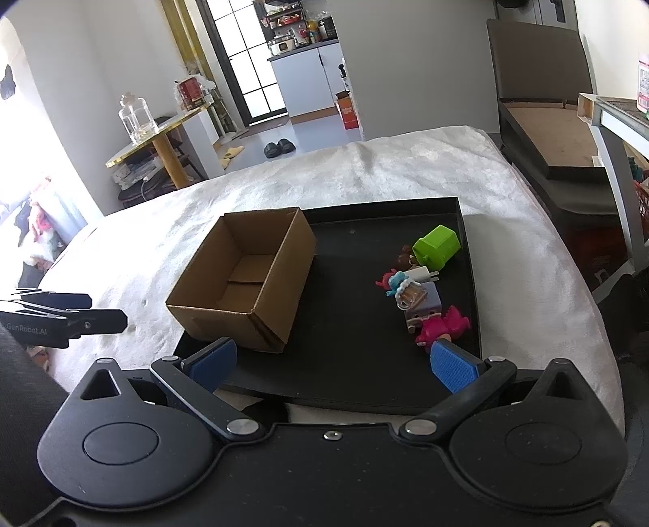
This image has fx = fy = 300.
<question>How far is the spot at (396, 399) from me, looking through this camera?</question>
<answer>About 30.9 centimetres.</answer>
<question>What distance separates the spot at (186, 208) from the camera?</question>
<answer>About 88.2 centimetres.</answer>
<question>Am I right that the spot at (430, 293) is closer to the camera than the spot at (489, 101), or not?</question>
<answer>Yes.</answer>
